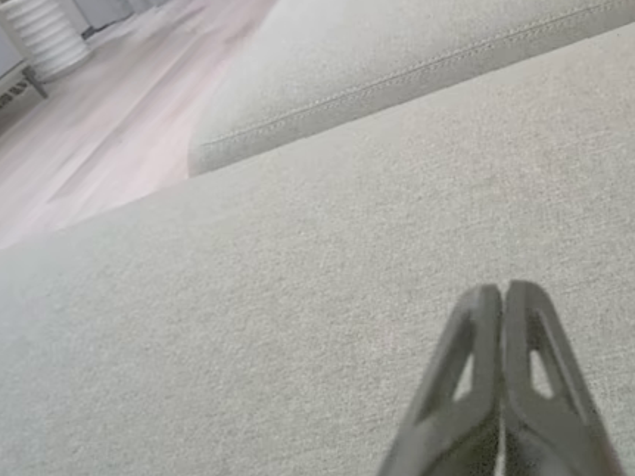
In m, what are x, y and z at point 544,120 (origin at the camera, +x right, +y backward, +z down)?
(0.116, -0.361, -0.062)

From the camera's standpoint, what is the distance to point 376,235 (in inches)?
13.71

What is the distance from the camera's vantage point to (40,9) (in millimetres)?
3495

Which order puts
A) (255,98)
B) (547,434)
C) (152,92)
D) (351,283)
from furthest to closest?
(152,92) > (255,98) > (351,283) > (547,434)

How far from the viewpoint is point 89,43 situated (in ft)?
13.21

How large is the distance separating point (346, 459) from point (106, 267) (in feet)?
0.91

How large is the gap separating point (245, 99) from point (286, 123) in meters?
0.07

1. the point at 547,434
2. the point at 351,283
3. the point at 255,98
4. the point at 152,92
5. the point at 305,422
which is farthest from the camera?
the point at 152,92

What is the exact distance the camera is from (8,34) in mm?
3253

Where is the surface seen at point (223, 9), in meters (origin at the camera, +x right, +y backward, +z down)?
(-0.382, -3.284, -0.974)

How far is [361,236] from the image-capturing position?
35.3cm

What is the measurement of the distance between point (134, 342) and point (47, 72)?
3.43m

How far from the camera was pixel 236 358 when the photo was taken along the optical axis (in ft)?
1.07

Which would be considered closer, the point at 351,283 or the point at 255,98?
the point at 351,283

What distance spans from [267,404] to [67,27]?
11.844 feet

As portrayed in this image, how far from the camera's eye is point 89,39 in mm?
4225

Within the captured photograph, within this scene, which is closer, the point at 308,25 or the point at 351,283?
the point at 351,283

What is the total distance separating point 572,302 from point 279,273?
0.16 metres

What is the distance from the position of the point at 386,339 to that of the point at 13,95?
3.61 metres

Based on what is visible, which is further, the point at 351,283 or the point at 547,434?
the point at 351,283

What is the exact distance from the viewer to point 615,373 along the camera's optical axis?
0.711 feet

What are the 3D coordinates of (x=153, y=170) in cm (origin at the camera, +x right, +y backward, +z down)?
(-38.2, -191.2, -16.5)

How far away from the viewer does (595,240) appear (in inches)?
10.44
